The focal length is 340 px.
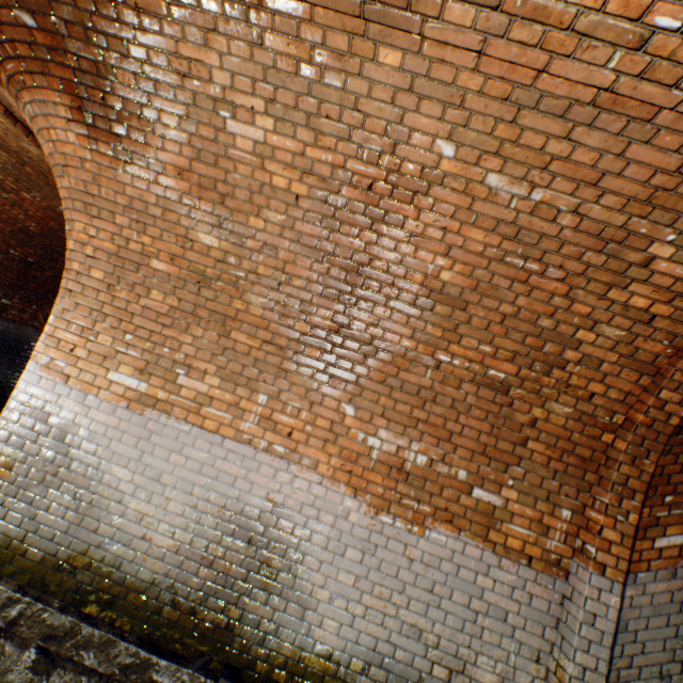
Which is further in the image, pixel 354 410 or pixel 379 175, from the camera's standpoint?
pixel 354 410

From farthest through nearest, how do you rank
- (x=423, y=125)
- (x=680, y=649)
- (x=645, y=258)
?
(x=680, y=649) > (x=645, y=258) > (x=423, y=125)

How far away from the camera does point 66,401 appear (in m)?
3.12

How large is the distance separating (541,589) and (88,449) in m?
4.07

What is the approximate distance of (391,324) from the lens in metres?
2.97

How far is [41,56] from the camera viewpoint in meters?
2.58

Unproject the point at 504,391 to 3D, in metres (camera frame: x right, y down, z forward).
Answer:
(1.41, 0.43, 2.95)

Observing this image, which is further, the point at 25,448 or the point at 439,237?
the point at 25,448

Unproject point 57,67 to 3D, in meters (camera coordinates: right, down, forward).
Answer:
(-2.16, -2.08, 2.60)

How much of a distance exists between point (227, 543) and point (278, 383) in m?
1.40

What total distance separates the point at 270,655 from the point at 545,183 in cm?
401

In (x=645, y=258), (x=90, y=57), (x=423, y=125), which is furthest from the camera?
(x=90, y=57)

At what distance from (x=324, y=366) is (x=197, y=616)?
7.46 feet

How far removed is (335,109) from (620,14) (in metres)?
1.45

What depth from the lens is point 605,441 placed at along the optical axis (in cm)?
291

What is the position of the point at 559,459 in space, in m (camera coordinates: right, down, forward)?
(1.89, 1.02, 2.96)

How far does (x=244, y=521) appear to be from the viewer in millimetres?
2928

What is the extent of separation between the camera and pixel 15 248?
22.5ft

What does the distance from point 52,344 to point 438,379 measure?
11.8 feet

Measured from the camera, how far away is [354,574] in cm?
285

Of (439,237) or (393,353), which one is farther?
(393,353)

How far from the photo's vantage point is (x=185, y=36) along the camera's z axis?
218 centimetres

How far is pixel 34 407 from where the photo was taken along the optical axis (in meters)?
3.11
